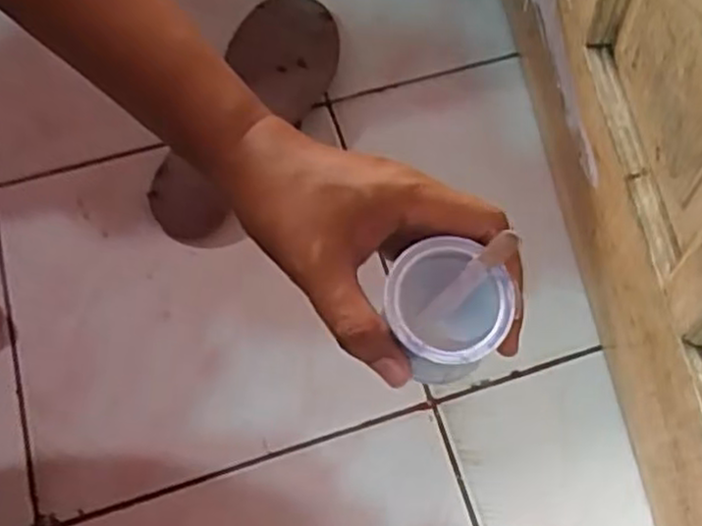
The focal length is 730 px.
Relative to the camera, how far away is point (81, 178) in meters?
0.677

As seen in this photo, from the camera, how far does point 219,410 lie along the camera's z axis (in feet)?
1.923

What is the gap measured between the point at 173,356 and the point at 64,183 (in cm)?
19.3

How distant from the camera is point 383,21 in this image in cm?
76.7

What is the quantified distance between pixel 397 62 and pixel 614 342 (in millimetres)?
342

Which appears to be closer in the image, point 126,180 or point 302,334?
point 302,334

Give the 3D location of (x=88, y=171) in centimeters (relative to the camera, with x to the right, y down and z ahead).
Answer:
(-22.3, -7.8, 67.7)

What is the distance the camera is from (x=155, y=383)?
0.601m

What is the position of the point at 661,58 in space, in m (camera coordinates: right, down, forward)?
(0.176, -0.116, 0.397)

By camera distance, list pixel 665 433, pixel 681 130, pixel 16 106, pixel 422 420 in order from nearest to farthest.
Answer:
pixel 681 130, pixel 665 433, pixel 422 420, pixel 16 106

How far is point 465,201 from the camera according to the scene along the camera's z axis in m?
0.323

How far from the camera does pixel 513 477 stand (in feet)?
1.762

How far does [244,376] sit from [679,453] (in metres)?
0.335

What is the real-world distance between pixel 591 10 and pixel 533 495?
353 mm

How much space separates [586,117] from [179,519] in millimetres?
427

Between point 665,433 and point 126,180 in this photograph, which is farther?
point 126,180

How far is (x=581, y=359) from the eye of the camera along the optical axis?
568 mm

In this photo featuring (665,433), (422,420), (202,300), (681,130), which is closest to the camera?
(681,130)

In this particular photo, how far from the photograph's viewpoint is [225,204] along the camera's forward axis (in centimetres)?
62.3

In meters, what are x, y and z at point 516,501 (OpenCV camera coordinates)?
(0.126, 0.181, 0.528)

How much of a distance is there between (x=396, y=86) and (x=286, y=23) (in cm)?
11.2

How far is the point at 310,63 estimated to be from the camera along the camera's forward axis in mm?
662

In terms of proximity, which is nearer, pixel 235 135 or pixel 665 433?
pixel 235 135
